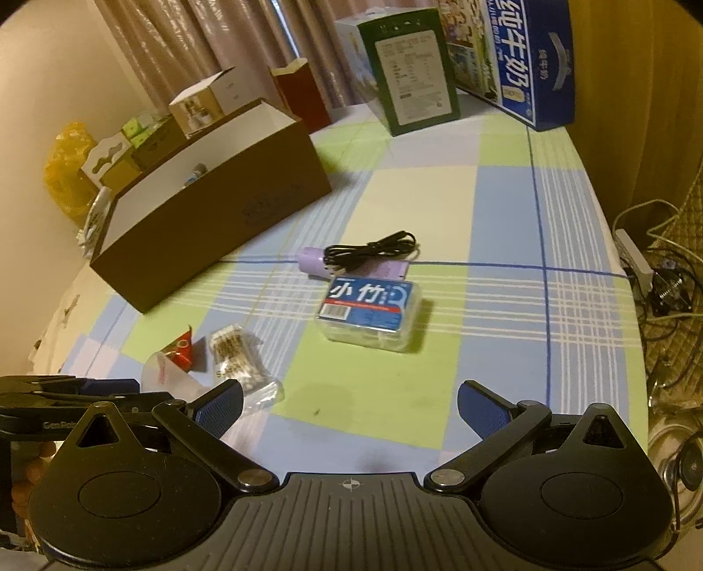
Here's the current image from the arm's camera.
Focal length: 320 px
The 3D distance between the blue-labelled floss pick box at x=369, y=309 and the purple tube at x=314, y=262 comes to ninety-eight millimetres.
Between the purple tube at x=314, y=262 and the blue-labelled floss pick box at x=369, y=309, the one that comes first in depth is the blue-labelled floss pick box.
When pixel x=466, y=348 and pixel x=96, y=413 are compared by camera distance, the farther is pixel x=466, y=348.
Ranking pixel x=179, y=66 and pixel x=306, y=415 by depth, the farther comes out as pixel x=179, y=66.
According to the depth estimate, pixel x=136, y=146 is one thousand two hundred forty millimetres from the camera.
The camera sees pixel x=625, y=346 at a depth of two hundred three millimetres.
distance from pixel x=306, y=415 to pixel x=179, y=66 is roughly two thousand fourteen millimetres
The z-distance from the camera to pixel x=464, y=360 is two hundred fifty-one millimetres.
